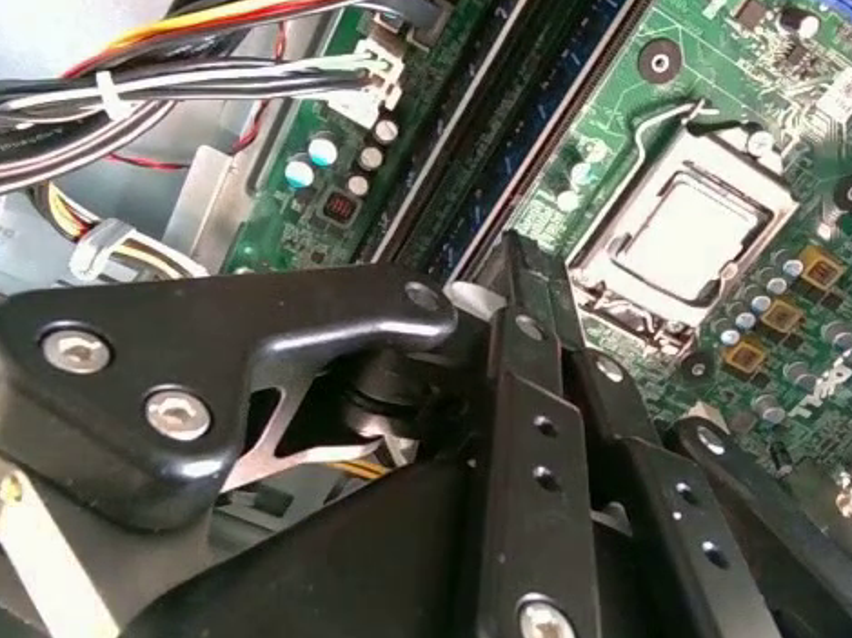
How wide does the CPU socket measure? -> 66 millimeters.
